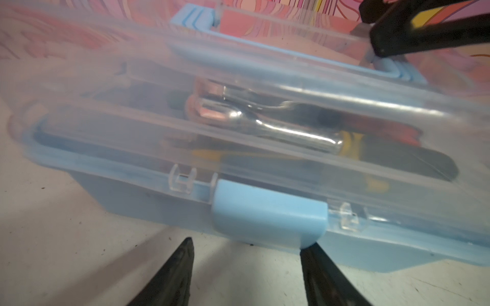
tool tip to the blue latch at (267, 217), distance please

It measures 40 millimetres.

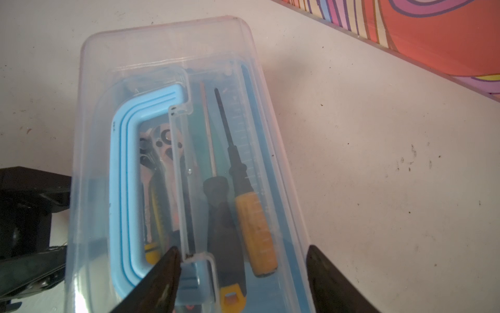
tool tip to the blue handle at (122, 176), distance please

It measures 86 millimetres.

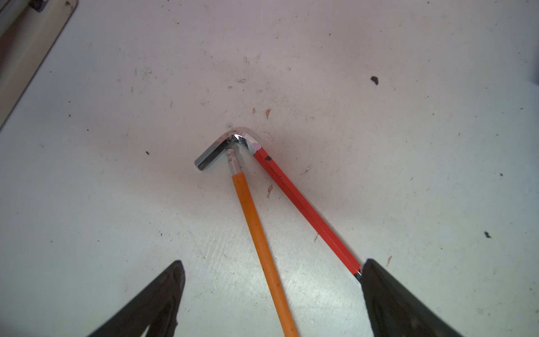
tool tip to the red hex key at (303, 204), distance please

It measures 73 millimetres.

